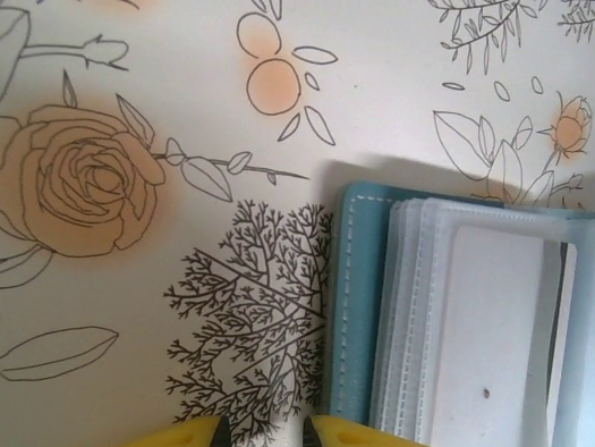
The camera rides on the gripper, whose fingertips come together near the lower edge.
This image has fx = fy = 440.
Moving straight along its axis, the tool tip reaches the level of the pale card at pixel 484,342 after 0.019 m.
To center the pale card at pixel 484,342 on the tool axis, the gripper moves 0.052 m to the right and 0.010 m up.
